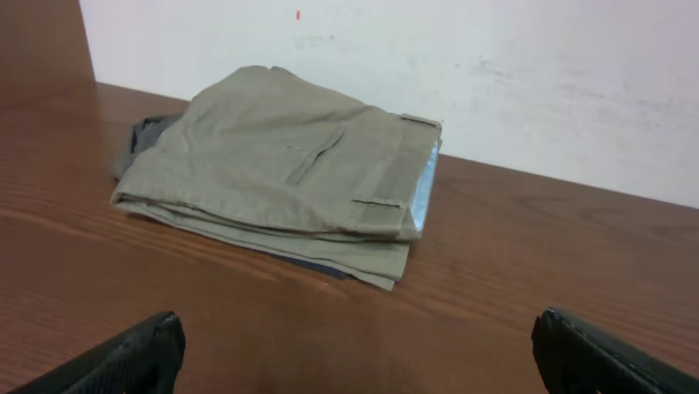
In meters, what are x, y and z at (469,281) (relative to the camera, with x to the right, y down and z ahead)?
(0.116, 0.082, 0.359)

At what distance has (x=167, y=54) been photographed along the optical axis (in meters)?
0.60

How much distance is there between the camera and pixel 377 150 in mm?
418

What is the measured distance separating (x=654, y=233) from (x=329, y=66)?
1.686ft

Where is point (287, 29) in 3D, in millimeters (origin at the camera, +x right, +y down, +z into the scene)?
(-91, -245, 548)

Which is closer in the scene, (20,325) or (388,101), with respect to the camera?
(20,325)

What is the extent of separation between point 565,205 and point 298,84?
0.41m

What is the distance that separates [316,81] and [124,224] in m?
0.34

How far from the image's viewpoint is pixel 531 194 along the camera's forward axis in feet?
1.75

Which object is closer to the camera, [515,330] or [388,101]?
[515,330]

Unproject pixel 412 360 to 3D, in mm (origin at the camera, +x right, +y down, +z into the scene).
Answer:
(47, 122, 277)

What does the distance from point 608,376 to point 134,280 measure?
0.33 meters

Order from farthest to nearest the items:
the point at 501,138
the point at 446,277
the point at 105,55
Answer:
1. the point at 105,55
2. the point at 501,138
3. the point at 446,277

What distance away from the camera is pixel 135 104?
0.60 meters

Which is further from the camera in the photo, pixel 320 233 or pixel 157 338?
pixel 320 233

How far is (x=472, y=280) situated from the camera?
1.185ft

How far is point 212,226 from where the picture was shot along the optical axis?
347 mm

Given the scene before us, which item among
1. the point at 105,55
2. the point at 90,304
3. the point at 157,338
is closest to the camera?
the point at 157,338

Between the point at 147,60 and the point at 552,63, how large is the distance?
0.62m

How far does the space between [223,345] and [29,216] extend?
242mm

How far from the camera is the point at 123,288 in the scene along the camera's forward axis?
0.30 metres

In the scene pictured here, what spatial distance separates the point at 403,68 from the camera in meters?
0.55

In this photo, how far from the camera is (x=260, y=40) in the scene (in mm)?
564
